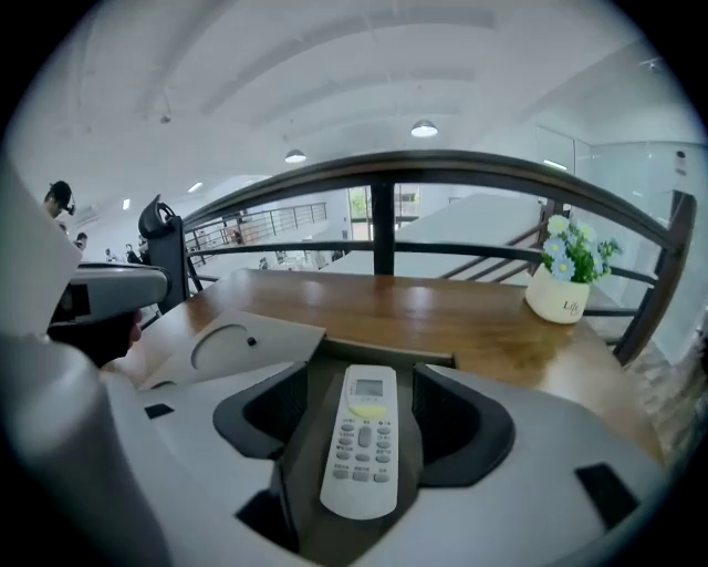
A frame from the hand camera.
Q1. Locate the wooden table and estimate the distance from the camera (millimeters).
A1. (443, 310), 269 millimeters

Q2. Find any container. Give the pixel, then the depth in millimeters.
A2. (436, 358), 151 millimeters

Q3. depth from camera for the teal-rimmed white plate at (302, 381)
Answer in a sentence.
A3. There isn't a teal-rimmed white plate in this view.

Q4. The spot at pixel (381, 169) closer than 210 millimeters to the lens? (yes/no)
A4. no

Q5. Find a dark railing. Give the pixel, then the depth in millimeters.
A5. (382, 220), 418 millimeters

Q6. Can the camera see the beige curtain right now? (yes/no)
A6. no

